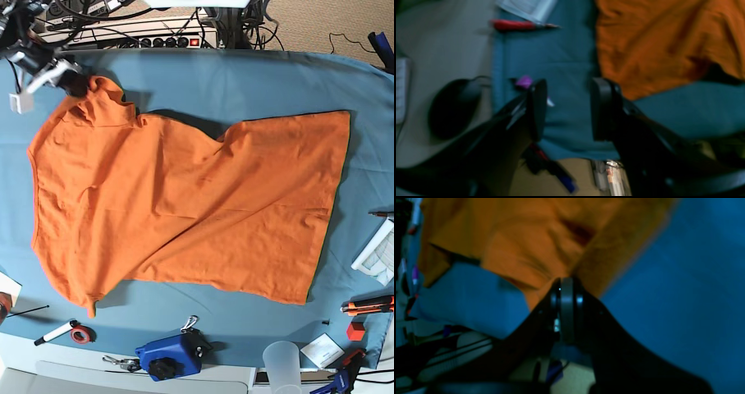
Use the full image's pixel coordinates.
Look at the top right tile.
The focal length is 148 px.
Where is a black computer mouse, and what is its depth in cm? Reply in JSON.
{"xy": [454, 106], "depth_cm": 25.5}
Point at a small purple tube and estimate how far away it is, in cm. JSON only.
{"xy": [524, 81], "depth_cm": 27.9}
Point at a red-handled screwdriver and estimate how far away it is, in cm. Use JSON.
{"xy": [518, 24], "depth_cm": 30.0}
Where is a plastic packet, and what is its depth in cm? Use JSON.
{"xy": [529, 8], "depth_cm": 31.6}
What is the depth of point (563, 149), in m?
0.263
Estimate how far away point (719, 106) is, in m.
0.299
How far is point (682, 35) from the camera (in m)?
0.319
